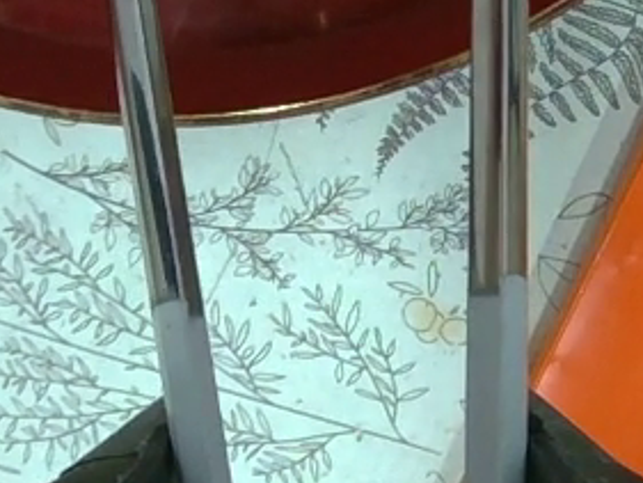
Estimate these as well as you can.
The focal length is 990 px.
Prompt: Depth estimate for the spot at pixel 575,314, please.
Response: 25.2 cm from the camera.

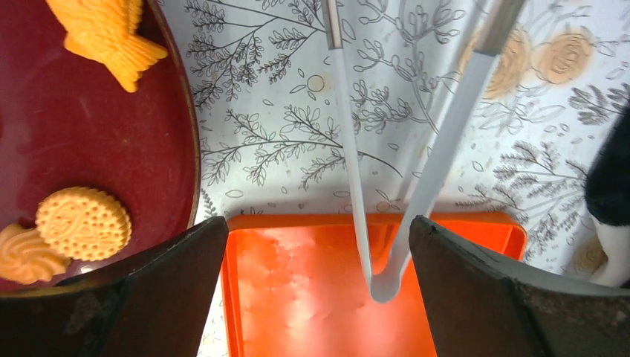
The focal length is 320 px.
Prompt: Depth estimate for the spot at pixel 91,39, please.
Response: 13.8 cm from the camera.

